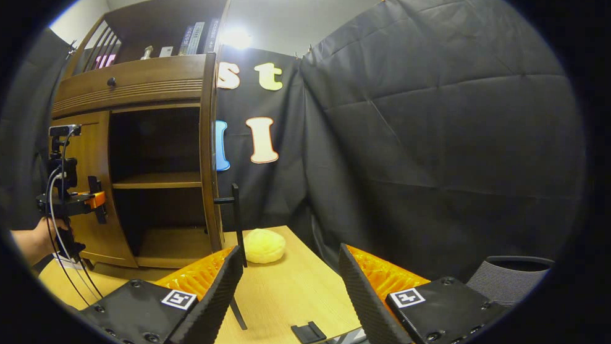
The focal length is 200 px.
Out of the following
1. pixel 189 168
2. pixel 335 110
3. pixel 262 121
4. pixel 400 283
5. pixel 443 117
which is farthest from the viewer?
pixel 262 121

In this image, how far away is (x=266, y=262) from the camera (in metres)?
0.669

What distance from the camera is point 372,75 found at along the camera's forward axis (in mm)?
738

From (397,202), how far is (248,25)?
1842 millimetres

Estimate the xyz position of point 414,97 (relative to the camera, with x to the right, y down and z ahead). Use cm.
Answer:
(38.3, -28.6, 57.3)

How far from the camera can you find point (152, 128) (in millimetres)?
648

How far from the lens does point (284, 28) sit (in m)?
1.339

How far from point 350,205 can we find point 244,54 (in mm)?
1408

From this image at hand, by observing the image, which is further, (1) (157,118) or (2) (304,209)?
(2) (304,209)

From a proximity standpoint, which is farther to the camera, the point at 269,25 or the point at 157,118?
the point at 269,25

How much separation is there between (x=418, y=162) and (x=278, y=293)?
64.8cm

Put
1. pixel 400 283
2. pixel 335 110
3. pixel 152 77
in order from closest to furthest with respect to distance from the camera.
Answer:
pixel 400 283
pixel 152 77
pixel 335 110

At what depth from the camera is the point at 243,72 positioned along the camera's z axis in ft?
3.954

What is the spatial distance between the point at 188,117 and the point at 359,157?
2.319 ft

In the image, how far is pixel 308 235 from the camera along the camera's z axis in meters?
1.255

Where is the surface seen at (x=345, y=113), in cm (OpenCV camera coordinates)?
(19.9, -32.5, 92.9)

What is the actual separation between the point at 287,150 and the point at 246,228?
0.662 metres

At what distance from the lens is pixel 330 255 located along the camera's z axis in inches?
42.38

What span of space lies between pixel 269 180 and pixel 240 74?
88.0 centimetres

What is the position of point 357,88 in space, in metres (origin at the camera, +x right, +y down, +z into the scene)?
(0.251, -0.442, 0.838)

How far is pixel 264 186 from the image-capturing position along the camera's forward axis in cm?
128.9

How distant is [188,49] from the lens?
478 millimetres

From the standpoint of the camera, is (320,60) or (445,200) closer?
(445,200)
